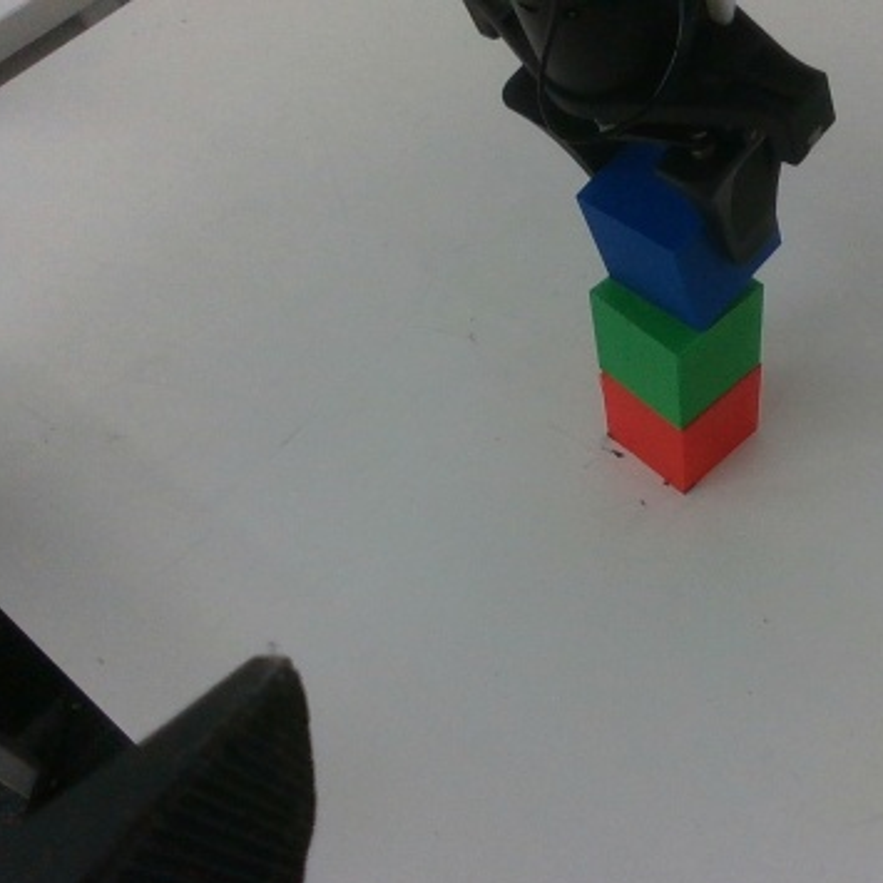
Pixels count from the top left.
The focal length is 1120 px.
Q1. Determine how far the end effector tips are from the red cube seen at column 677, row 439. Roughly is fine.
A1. 357 millimeters

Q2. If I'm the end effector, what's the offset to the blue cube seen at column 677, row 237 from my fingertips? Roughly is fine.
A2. Right 23 millimeters, up 5 millimeters, forward 282 millimeters

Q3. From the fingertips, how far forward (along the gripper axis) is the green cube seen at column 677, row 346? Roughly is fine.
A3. 311 millimeters

